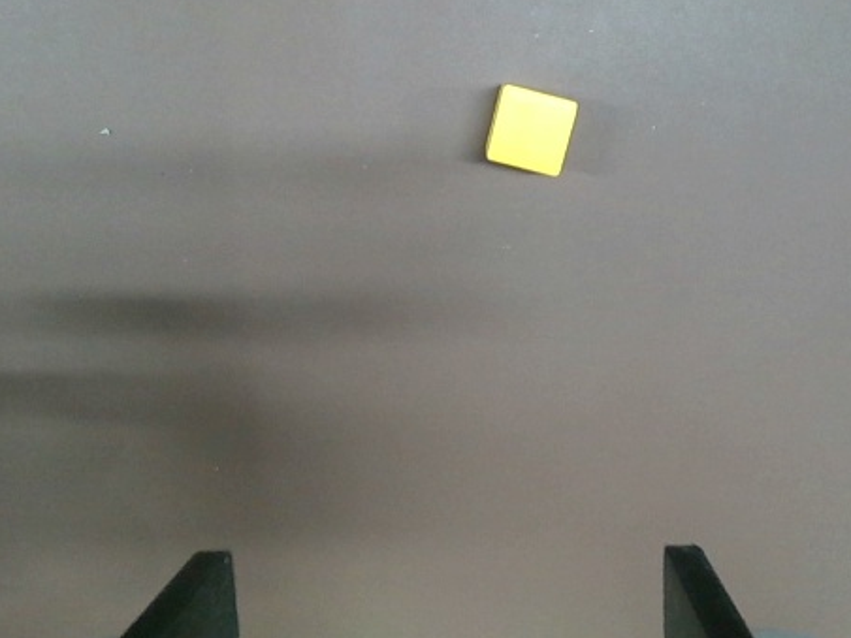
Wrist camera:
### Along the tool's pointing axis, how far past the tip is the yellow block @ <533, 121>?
32.9 cm

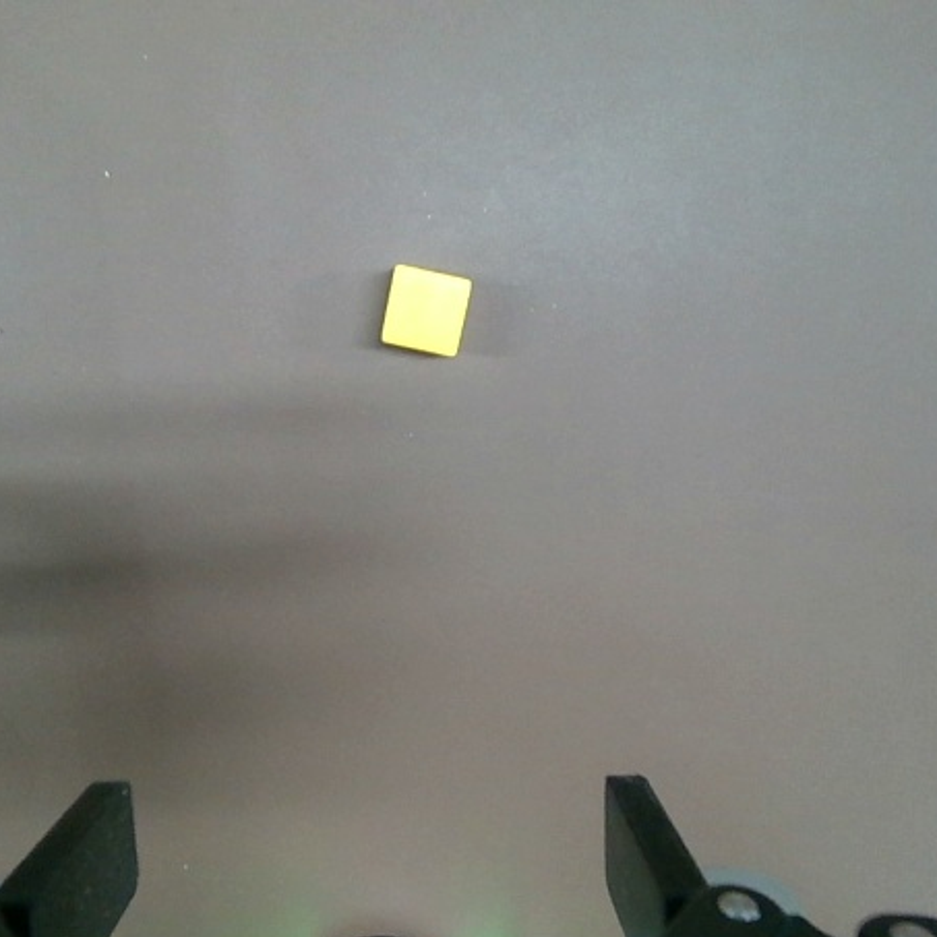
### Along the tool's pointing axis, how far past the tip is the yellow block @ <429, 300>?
36.9 cm

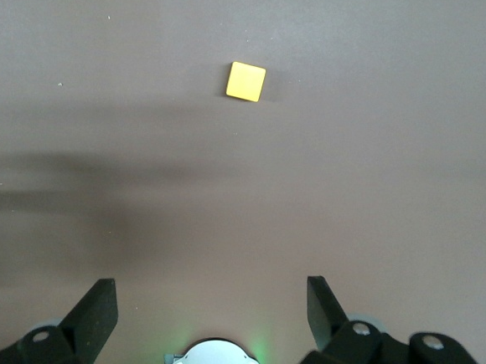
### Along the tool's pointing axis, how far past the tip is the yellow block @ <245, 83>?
34.2 cm

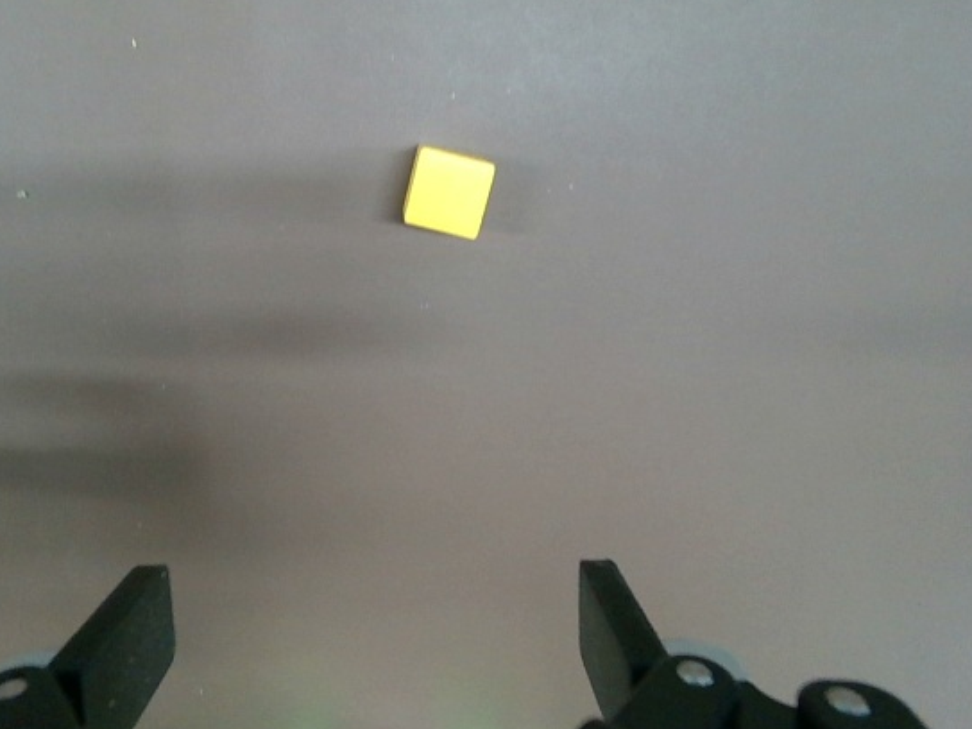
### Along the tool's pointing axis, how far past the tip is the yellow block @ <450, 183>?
30.0 cm

